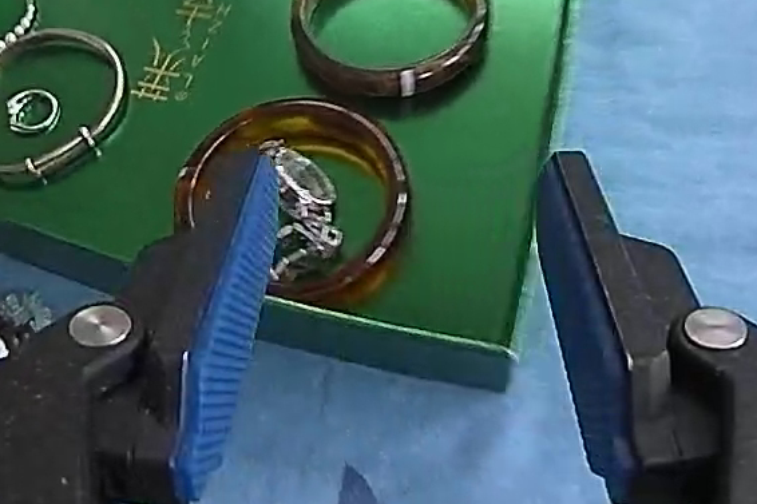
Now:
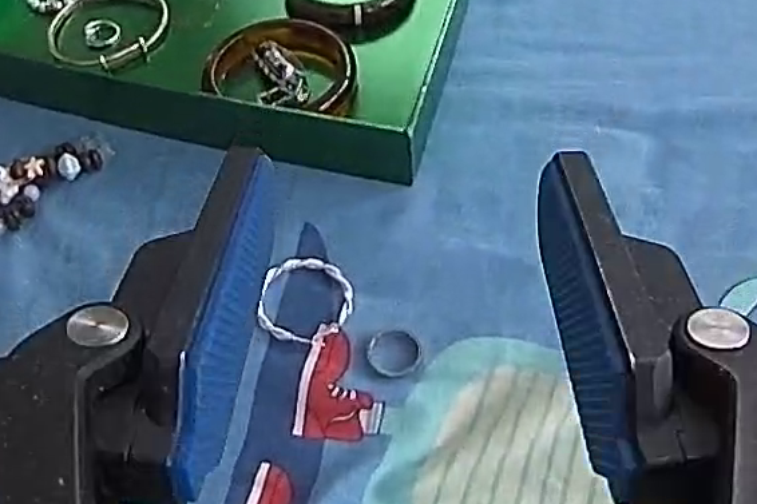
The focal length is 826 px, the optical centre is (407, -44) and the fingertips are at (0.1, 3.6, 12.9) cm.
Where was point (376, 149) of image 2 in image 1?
[457, 364]
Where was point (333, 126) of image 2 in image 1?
[388, 335]
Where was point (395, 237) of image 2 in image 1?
[484, 489]
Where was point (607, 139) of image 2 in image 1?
out of view
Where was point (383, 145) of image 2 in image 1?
[461, 359]
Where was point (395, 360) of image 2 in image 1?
out of view
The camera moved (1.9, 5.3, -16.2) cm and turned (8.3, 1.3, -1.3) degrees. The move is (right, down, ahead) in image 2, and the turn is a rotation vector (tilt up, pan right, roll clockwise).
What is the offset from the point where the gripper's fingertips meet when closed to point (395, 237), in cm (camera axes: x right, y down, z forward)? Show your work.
Same point in image 1: (484, 489)
Lens distortion: too large to triangulate
Estimated depth ≈ 32.8 cm
Right of the camera ≈ -0.5 cm
Down from the camera ≈ 11.6 cm
From the fingertips = (right, down, depth) − fingertips = (-0.5, 11.6, 32.8) − (0.1, 3.6, 12.9) = (-0.6, 8.0, 19.9) cm
Between the fingers? no
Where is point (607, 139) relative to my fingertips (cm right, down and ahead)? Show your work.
Same point in image 1: out of view, so can't triangulate
Estimated depth ≈ 36.9 cm
Right of the camera ≈ 9.3 cm
Down from the camera ≈ 8.5 cm
From the fingertips = (right, down, depth) − fingertips = (9.3, 8.5, 36.9) − (0.1, 3.6, 12.9) = (9.2, 4.9, 24.0) cm
Between the fingers? no
